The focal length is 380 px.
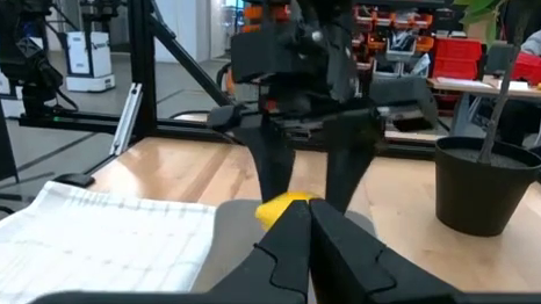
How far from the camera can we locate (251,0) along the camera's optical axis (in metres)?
2.333

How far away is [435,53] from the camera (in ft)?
6.859

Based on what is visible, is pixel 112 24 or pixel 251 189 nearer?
pixel 251 189

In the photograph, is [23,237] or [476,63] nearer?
[23,237]

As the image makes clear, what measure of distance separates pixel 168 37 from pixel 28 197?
1710mm

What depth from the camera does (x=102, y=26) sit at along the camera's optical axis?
141.55 inches

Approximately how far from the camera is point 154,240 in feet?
1.279

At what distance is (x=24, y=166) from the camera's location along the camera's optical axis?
2.349 metres

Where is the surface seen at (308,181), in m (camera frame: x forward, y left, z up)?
(0.582, -0.058, -0.046)

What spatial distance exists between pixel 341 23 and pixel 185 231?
0.263 m

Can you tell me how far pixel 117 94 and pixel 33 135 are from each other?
0.958 m

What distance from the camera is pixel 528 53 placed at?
220.9 centimetres

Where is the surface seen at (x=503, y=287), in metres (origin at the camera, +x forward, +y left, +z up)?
(0.365, -0.228, -0.133)

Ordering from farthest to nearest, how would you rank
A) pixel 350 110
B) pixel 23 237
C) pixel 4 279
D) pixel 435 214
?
pixel 435 214 → pixel 23 237 → pixel 4 279 → pixel 350 110

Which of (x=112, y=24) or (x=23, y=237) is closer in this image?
(x=23, y=237)

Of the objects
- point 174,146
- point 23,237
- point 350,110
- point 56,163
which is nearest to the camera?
point 350,110

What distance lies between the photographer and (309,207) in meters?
0.097

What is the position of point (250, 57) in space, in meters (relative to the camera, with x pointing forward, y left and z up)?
(0.248, 0.013, 0.063)

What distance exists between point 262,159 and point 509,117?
2.675m

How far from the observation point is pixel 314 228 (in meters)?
0.085

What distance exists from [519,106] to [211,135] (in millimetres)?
2391

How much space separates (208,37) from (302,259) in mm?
5002

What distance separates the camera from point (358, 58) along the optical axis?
207.5 cm
